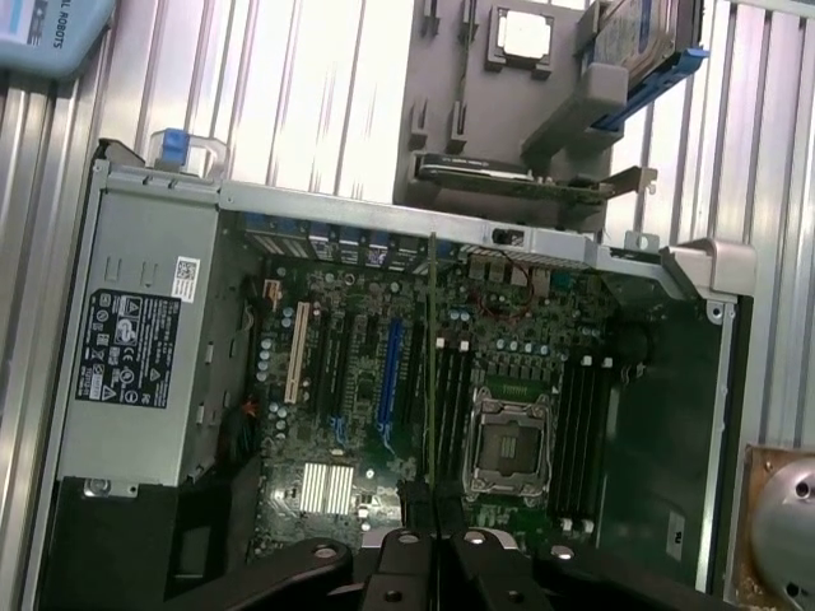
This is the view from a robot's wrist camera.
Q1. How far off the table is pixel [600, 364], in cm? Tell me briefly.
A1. It's 2.3 cm up.

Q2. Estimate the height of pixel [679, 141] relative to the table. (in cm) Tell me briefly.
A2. It's 0.0 cm up.

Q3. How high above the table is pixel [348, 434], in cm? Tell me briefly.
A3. It's 1.6 cm up.

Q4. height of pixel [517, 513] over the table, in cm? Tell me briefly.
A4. Its height is 1.7 cm.

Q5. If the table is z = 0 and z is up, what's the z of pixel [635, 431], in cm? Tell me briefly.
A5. It's 5.9 cm up.

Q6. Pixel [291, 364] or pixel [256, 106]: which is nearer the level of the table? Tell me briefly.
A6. Pixel [256, 106] is lower.

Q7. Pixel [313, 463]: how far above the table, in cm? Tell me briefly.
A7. It's 1.8 cm up.

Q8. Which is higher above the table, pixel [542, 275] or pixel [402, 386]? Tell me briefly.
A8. Pixel [542, 275] is higher.

